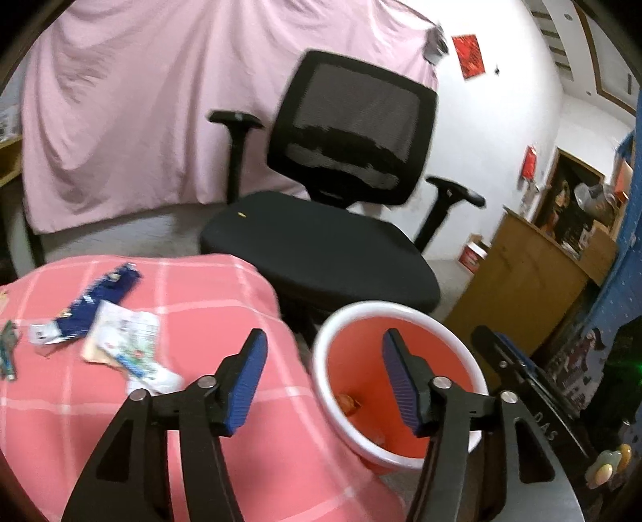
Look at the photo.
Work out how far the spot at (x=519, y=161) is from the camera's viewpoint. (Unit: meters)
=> 1.794 m
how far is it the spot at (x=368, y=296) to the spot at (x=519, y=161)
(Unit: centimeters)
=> 273.9 cm
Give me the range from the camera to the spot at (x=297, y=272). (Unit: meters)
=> 0.403 m
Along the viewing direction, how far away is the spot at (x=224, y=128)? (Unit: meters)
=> 0.718 m
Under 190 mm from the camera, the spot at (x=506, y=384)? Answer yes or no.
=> yes
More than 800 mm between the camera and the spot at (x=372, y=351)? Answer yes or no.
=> no
